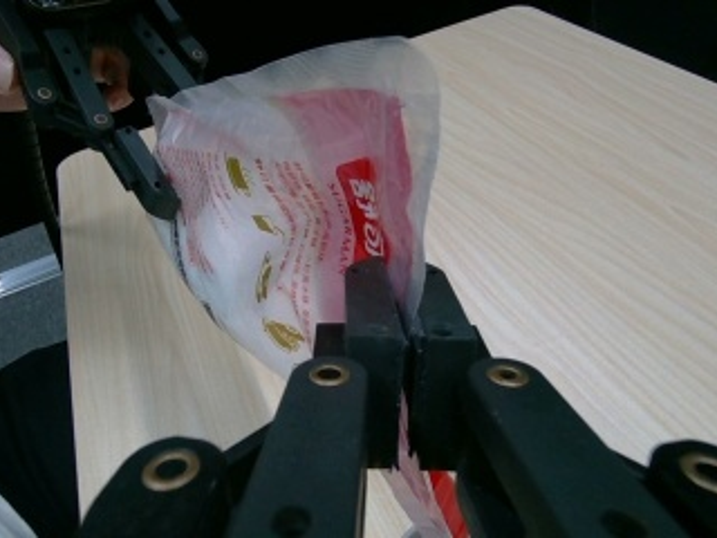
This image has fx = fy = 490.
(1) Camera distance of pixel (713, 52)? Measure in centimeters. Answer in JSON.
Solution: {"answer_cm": 134}
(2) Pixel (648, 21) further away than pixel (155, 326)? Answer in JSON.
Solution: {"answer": true}
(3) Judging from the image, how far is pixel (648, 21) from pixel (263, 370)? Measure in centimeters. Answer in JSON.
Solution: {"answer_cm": 152}
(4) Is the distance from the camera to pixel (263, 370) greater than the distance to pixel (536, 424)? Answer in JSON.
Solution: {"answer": true}
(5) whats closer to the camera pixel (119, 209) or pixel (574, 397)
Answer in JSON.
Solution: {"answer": "pixel (574, 397)"}
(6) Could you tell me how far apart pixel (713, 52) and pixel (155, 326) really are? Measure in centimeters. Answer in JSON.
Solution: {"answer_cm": 162}
